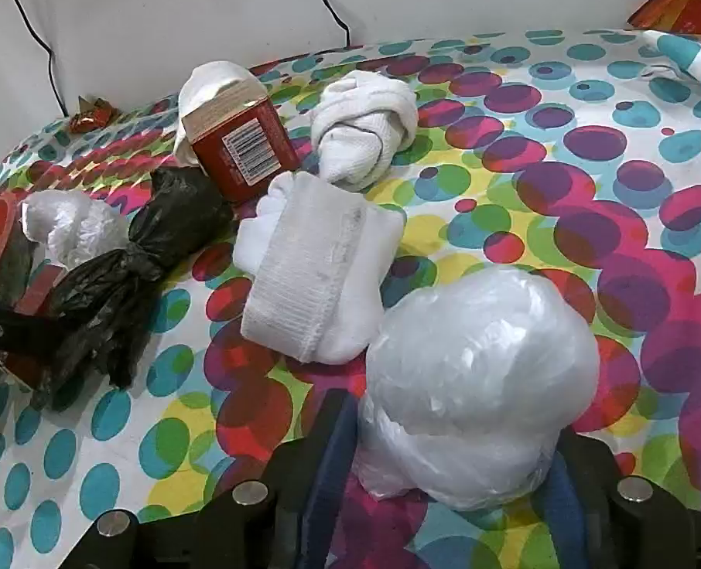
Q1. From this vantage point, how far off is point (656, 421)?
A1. 10 cm

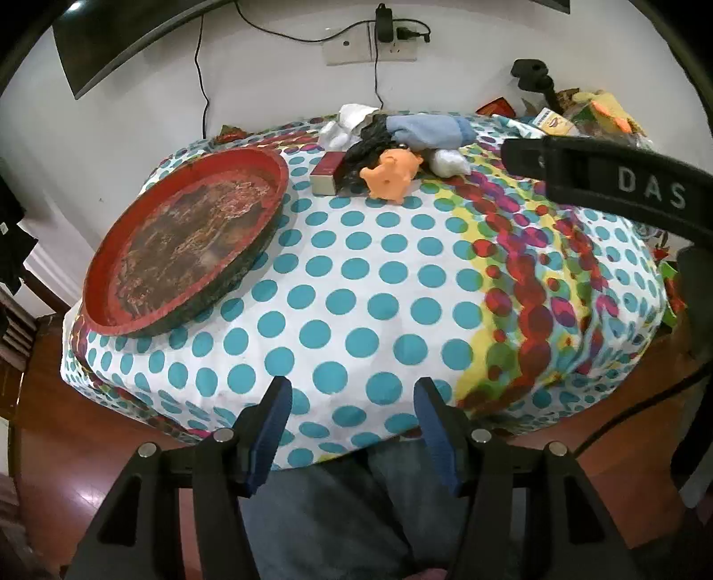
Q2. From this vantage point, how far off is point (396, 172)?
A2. 25 cm

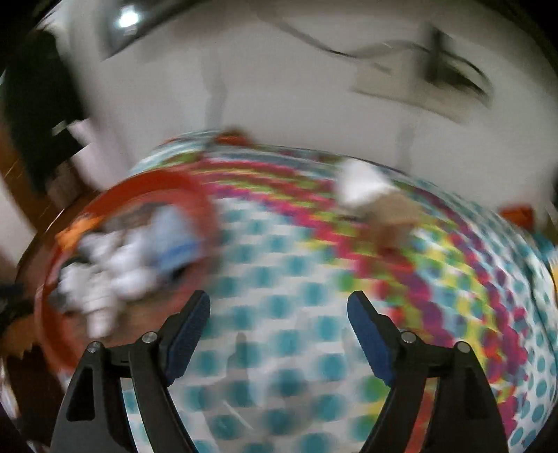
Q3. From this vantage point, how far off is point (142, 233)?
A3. 21 cm

